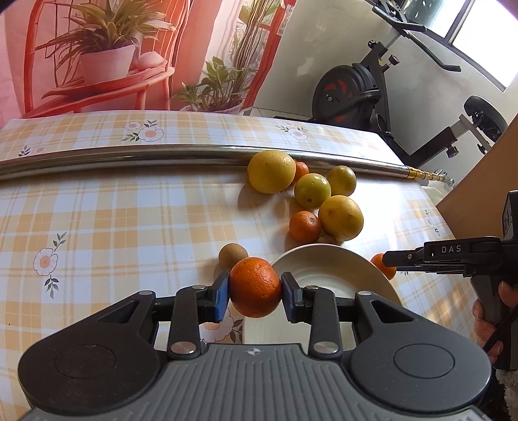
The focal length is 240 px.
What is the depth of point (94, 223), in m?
0.21
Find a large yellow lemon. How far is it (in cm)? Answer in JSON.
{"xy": [270, 170], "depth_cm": 27.6}
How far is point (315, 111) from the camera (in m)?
1.33
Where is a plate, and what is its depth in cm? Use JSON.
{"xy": [335, 268], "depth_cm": 25.9}
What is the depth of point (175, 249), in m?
0.23
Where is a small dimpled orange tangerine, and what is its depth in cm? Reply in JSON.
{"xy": [254, 287], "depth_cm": 12.6}
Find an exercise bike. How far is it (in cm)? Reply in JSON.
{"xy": [351, 98], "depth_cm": 103.9}
